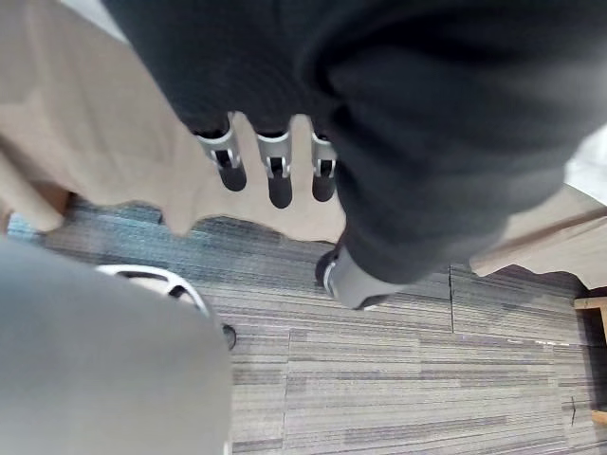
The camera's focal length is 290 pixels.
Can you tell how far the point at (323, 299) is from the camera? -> 63.2 cm
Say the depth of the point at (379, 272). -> 7.8 cm
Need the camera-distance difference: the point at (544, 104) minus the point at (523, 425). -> -74.5 cm
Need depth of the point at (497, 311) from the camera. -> 84.2 cm
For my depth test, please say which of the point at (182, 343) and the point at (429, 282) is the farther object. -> the point at (429, 282)
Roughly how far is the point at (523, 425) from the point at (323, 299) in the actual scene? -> 69.4 cm
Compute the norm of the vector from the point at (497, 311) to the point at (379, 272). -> 95.1 cm
